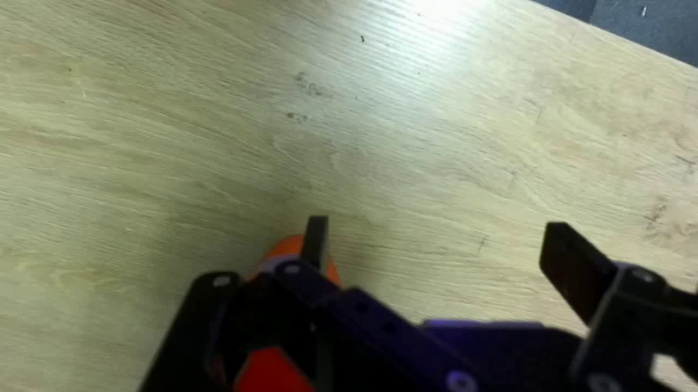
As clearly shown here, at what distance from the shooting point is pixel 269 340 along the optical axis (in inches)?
4.57

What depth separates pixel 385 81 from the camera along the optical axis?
328mm

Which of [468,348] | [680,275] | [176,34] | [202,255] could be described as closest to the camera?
[468,348]

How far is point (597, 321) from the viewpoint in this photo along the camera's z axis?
0.295 feet

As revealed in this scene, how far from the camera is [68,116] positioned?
31.5cm

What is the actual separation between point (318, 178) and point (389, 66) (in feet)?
0.36

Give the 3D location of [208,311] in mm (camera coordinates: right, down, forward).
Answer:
(-34, 27, 96)

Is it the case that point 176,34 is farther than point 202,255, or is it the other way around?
point 202,255

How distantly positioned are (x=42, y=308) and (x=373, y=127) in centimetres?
32.8

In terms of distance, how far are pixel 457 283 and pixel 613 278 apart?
0.26 meters

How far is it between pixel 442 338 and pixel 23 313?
408mm

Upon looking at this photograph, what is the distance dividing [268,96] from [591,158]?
0.939ft

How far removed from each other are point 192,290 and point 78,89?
0.951ft

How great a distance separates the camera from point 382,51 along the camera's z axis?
0.32 meters

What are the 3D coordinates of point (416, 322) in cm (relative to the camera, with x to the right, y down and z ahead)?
(6.1, 11.8, 37.7)

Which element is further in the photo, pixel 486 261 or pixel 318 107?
pixel 486 261

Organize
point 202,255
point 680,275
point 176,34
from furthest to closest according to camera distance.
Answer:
1. point 680,275
2. point 202,255
3. point 176,34

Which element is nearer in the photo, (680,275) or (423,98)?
(423,98)

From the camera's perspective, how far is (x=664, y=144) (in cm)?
35.8

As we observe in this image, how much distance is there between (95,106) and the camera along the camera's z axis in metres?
0.32

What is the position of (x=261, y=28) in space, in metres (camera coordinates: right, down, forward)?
(-0.071, -0.133, 0.313)

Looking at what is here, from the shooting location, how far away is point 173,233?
1.122 feet

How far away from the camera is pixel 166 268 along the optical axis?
348 millimetres
